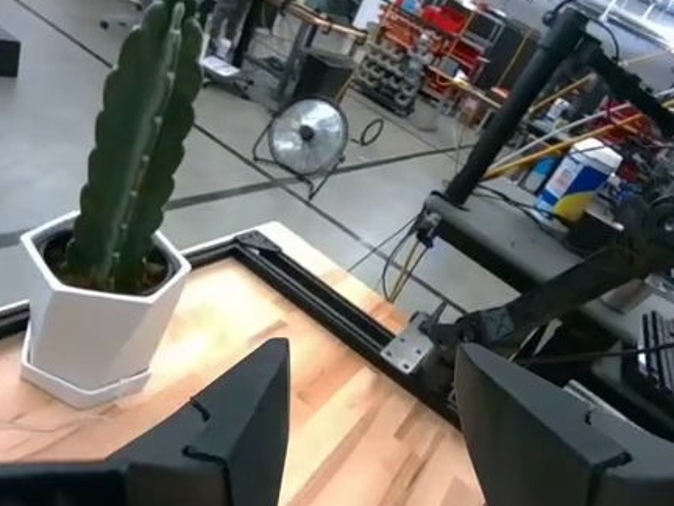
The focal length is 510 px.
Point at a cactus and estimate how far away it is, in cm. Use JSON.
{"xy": [134, 161], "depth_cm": 38.9}
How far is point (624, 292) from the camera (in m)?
0.900
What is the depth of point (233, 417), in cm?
7.1
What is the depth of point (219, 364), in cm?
59.9
